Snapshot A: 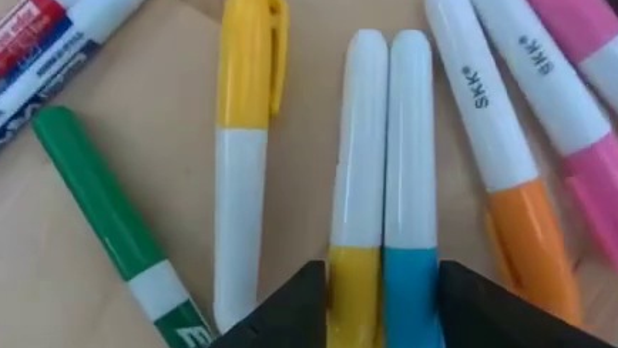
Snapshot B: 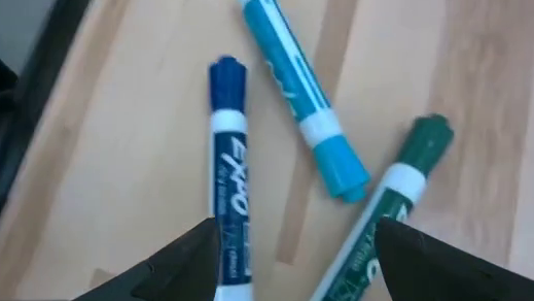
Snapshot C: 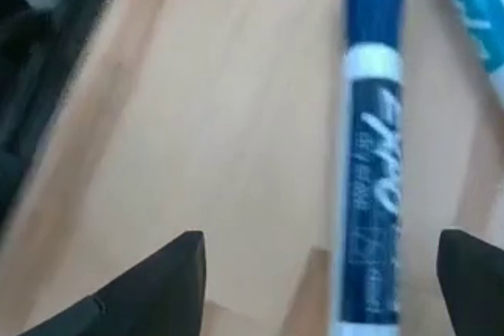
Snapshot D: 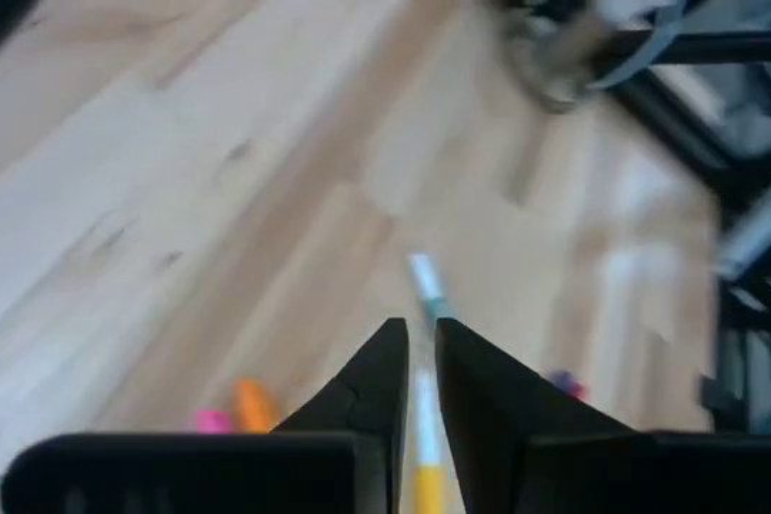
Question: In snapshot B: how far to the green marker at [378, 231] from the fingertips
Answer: 1 in

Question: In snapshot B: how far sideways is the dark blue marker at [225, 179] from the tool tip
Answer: 1 in to the left

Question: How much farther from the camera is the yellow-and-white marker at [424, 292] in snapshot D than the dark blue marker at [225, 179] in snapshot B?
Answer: 6 in

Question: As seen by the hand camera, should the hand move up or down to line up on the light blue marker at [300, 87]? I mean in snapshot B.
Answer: up

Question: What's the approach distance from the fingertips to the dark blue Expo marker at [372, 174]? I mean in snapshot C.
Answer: 1 in

